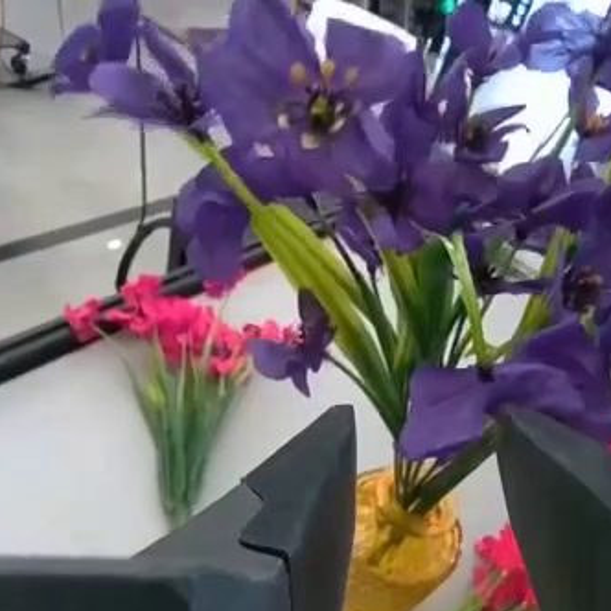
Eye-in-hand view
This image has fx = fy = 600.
Q: Compute the distance along the gripper's forward axis from the finger tips to the yellow vase.
A: 6.0 inches
B: 12.0 inches
A: A
Q: From where this photo was taken, how far away is the purple bloom at (288, 359)?
A: 6.8 inches
B: 2.7 inches
C: 1.7 inches
D: 4.3 inches
A: A
Q: What direction, left or right, puts the gripper in line with the purple bloom at (288, 359)?
A: left
B: right
A: A
Q: What's the vertical misalignment between the gripper heading and the yellow vase, seen in the wrist cam?
A: up by 5.9 inches
B: down by 5.9 inches
A: B
